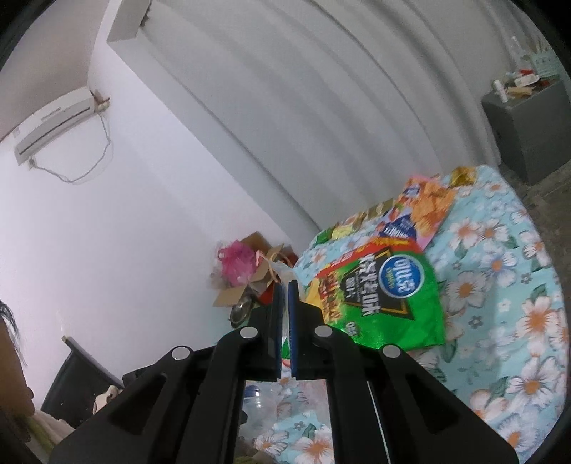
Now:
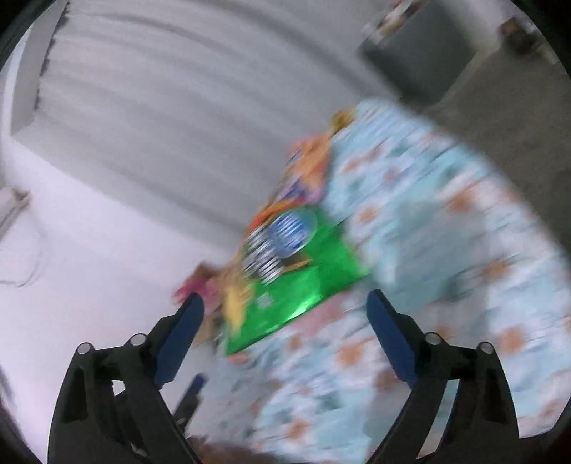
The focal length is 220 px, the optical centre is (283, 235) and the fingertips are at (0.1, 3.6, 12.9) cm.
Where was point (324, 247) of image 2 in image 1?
[425, 304]
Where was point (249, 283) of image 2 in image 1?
[344, 304]
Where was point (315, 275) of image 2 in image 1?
[404, 326]
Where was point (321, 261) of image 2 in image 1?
[417, 316]
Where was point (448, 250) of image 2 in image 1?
[512, 355]
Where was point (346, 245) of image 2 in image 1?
[442, 309]
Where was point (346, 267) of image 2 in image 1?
[436, 330]
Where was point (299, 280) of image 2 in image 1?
[389, 324]
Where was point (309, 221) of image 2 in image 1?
[420, 272]
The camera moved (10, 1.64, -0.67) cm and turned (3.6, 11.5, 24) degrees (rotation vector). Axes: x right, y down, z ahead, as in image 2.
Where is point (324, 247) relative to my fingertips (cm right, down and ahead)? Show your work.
Match in image 1: (425, 304)
Lens distortion: too large to triangulate
Depth ~ 24.8 cm
Right of the camera = (x - centre x) * depth / focal length = (324 - 283) * 24.8 / 220 = 4.6 cm
Down from the camera = (y - centre y) * depth / focal length = (247 - 235) * 24.8 / 220 = 1.4 cm
Offset = (right, down, depth) - fingertips = (4.6, 1.4, 24.8) - (0.1, 3.6, 12.9) = (4.5, -2.2, 11.9) cm
Between the fingers? no
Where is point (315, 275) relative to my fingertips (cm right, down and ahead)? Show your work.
Match in image 1: (404, 326)
Lens distortion: too large to triangulate
Depth ~ 23.8 cm
Right of the camera = (x - centre x) * depth / focal length = (315 - 283) * 23.8 / 220 = 3.5 cm
Down from the camera = (y - centre y) * depth / focal length = (275 - 235) * 23.8 / 220 = 4.3 cm
Offset = (right, down, depth) - fingertips = (3.5, 4.3, 23.8) - (0.1, 3.6, 12.9) = (3.4, 0.7, 10.9) cm
Between the fingers? no
